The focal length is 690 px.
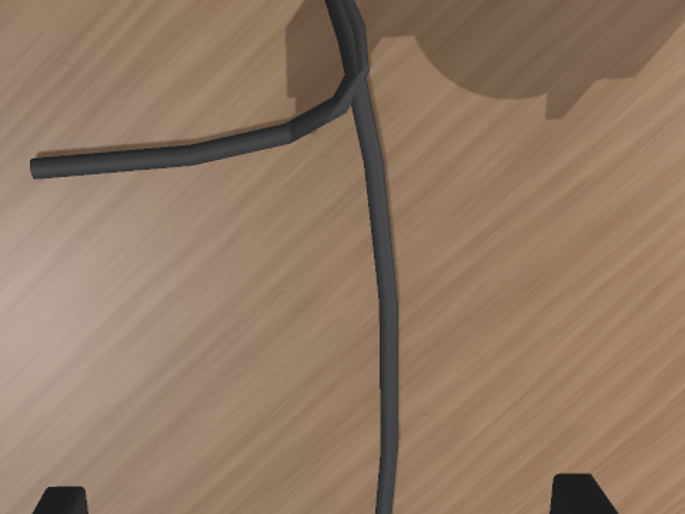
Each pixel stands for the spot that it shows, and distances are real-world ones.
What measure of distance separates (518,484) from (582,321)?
0.071 metres

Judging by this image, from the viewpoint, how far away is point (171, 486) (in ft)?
0.827

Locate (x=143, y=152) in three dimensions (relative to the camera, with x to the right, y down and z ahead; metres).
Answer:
(-0.062, -0.033, 0.211)

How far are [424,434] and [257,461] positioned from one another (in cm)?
6.4

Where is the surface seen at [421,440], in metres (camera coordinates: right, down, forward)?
(0.030, 0.069, 0.263)

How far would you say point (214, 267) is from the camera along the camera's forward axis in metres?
0.231

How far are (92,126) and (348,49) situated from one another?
8.3 cm

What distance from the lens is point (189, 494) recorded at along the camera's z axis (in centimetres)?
25.4

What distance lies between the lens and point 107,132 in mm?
213

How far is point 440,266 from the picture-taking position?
0.243 meters

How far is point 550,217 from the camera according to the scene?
244 mm

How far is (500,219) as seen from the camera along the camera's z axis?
9.51 inches

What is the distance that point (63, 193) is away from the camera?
8.51 inches

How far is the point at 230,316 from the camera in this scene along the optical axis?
237 millimetres

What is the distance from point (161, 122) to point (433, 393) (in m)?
0.137

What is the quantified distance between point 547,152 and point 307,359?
10.9 centimetres

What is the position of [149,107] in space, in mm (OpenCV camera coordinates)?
(-61, -47, 213)
